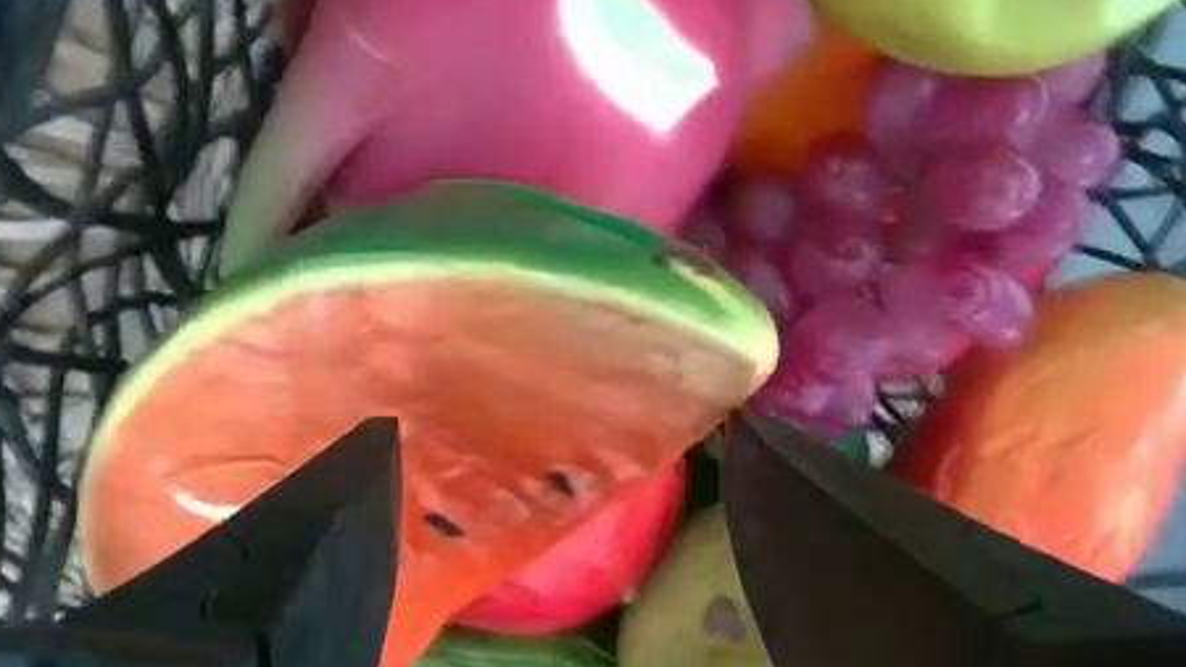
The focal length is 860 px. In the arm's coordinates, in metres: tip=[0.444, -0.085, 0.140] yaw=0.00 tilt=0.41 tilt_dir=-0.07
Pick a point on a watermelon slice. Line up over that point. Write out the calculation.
Watermelon slice: pixel (417, 396)
Spot straight below the gripper: (532, 421)
Gap right in the image ~ -0.013 m
Gap up in the image ~ 0.002 m
Image right, in the arm's axes = (cos(yaw), sin(yaw)) = (cos(0.00), sin(0.00)) = (1.000, 0.000)
Image up, in the arm's axes = (-sin(yaw), cos(yaw)) = (0.000, 1.000)
Move = gap right * image right + gap up * image up = -0.013 * (1.000, 0.000) + 0.002 * (0.000, 1.000) = (-0.013, 0.002) m
Target = tip + move = (0.444, -0.085) + (-0.013, 0.002) = (0.431, -0.083) m
Distance to move = sqrt((-0.013)**2 + 0.002**2) = 0.013 m
Lined up before the move (within 0.02 m)? 0.013 < 0.02, so yes
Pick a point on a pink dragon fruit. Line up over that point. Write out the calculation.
Pink dragon fruit: pixel (536, 22)
Spot straight below the gripper: (532, 421)
Gap right in the image ~ 0.018 m
Gap up in the image ~ 0.048 m
Image right, in the arm's axes = (cos(yaw), sin(yaw)) = (cos(0.00), sin(0.00)) = (1.000, 0.000)
Image up, in the arm's axes = (-sin(yaw), cos(yaw)) = (0.000, 1.000)
Move = gap right * image right + gap up * image up = 0.018 * (1.000, 0.000) + 0.048 * (0.000, 1.000) = (0.018, 0.048) m
Target = tip + move = (0.444, -0.085) + (0.018, 0.048) = (0.462, -0.037) m
Distance to move = sqrt(0.018**2 + 0.048**2) = 0.051 m
Lined up before the move (within 0.02 m)? 0.051 >= 0.02, so no
